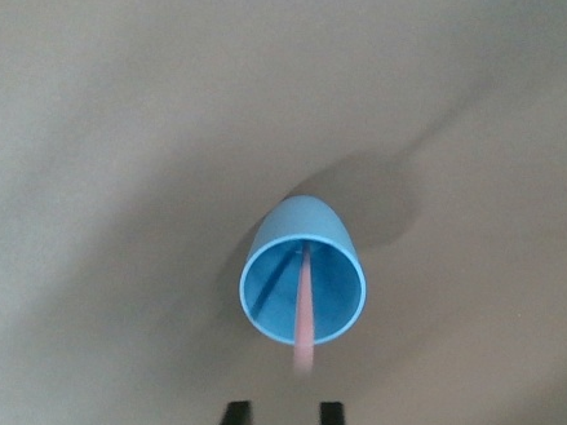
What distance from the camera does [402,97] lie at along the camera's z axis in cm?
35.8

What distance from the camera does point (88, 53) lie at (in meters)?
0.35

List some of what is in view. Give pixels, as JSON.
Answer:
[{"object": "chopstick", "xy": [306, 310]}]

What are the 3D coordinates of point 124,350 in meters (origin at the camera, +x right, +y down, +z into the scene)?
(-0.139, 0.122, 0.441)

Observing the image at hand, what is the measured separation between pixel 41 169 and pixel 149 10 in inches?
5.55

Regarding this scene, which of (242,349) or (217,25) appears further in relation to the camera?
(242,349)

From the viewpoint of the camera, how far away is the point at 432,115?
0.36 meters

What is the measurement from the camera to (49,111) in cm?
36.8

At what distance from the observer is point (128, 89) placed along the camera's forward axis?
363 millimetres

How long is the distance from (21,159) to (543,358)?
469mm

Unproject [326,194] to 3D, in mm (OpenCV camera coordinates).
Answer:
(33, -13, 387)

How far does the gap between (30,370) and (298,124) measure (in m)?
0.32

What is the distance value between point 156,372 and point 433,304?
0.25m

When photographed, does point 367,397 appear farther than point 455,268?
Yes

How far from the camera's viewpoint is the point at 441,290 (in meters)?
0.42

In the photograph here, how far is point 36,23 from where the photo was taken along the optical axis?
34.9 centimetres

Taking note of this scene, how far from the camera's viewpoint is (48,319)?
1.413 feet

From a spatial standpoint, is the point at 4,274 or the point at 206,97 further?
the point at 4,274
